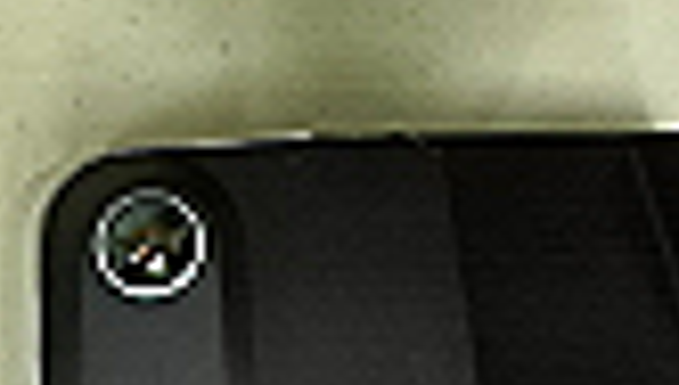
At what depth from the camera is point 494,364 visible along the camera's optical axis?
462 millimetres

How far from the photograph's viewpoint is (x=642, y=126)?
0.861 m

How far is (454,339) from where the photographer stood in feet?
1.368

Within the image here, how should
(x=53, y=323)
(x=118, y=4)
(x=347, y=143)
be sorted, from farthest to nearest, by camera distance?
(x=118, y=4), (x=347, y=143), (x=53, y=323)

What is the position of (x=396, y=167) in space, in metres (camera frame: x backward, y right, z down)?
(-0.434, 0.034, -0.015)

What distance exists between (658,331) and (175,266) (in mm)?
322

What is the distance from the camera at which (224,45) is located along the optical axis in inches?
28.60

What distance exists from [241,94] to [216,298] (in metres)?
0.368

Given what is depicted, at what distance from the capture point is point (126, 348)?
0.375 meters

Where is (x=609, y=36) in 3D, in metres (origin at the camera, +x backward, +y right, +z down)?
(-0.863, 0.322, -0.186)

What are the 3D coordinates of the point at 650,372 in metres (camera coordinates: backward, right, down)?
(-0.483, 0.204, 0.118)

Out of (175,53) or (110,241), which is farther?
(175,53)

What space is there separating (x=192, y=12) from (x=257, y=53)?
73mm

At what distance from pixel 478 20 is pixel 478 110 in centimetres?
10.4

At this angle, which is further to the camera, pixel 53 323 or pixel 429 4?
pixel 429 4

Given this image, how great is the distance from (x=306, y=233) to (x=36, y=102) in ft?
1.227

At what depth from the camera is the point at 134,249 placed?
37.9cm

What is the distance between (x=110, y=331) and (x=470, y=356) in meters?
0.192

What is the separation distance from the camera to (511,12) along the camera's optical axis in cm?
82.6

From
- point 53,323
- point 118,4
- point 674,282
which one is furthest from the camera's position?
point 118,4

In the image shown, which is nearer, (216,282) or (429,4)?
(216,282)

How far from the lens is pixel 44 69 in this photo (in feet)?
2.218

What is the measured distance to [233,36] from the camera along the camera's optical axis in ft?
2.394
